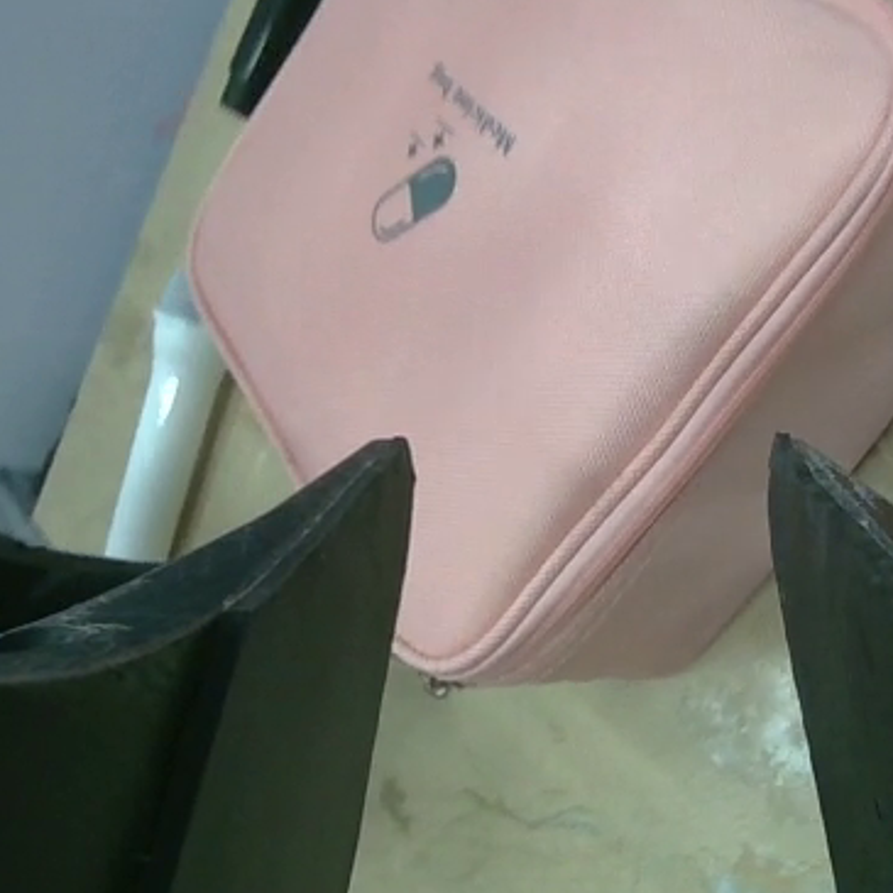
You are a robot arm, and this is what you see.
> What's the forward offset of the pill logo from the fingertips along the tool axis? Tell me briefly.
149 mm more.
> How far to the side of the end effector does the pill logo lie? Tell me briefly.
Maybe 52 mm left.
